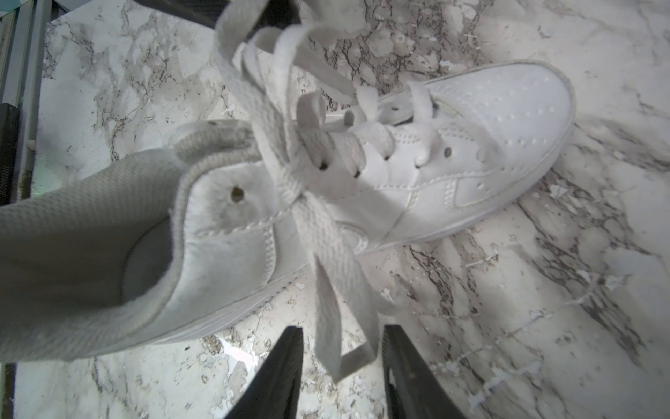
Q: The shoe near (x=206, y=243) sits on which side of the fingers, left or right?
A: Left.
